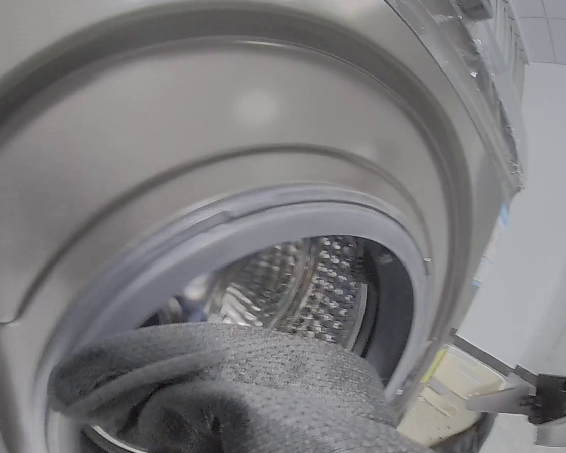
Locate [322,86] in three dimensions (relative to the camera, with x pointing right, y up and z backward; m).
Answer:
(0.018, 0.063, -0.114)

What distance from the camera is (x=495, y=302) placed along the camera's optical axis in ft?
5.778

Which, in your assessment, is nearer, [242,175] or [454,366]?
[242,175]

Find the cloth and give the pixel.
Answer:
[318, 442]

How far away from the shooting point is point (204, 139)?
0.094m

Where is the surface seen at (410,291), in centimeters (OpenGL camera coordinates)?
(10.5, -4.9, -19.8)

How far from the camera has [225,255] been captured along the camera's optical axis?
10.2 centimetres

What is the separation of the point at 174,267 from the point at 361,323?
258 mm

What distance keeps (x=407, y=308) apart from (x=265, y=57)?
21.5cm

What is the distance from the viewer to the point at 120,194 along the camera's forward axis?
0.268 ft

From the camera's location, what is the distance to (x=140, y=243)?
0.279 ft

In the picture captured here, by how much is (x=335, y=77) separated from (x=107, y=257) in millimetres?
120

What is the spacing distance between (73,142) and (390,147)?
0.149 metres

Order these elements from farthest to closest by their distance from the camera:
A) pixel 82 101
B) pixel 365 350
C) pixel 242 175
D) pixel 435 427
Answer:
pixel 435 427 > pixel 365 350 > pixel 242 175 > pixel 82 101

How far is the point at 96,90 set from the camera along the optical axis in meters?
0.069

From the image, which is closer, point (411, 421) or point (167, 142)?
point (167, 142)

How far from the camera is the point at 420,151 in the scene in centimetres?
16.3

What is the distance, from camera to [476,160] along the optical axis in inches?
7.62
